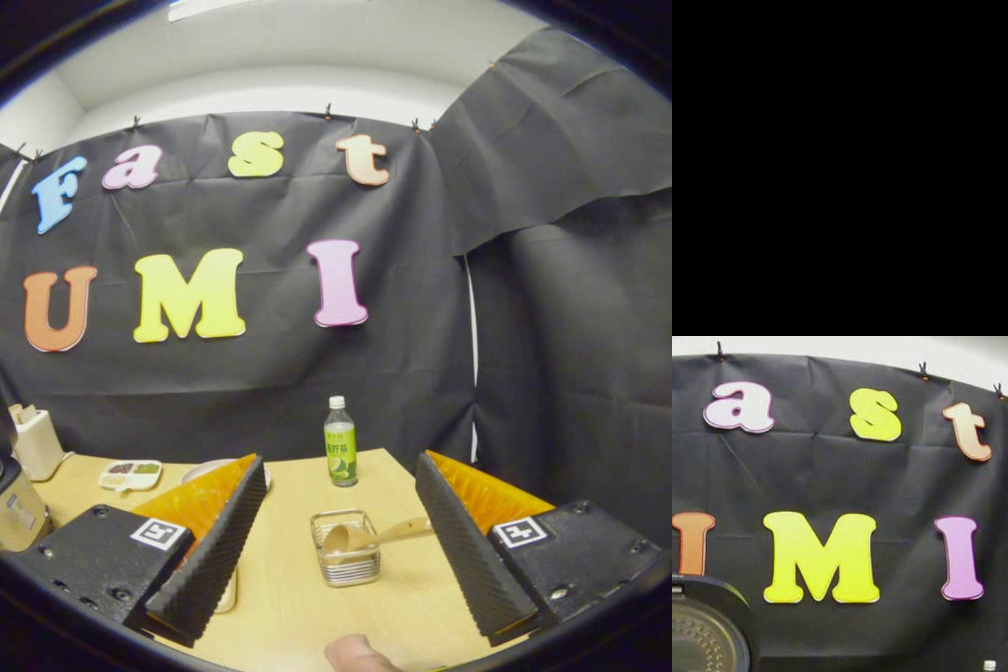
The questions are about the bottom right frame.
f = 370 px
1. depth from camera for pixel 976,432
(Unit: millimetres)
1369
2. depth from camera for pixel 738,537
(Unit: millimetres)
999
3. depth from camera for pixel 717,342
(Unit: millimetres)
1222
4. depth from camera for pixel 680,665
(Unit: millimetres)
366
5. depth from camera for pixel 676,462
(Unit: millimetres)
1021
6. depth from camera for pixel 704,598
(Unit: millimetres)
368
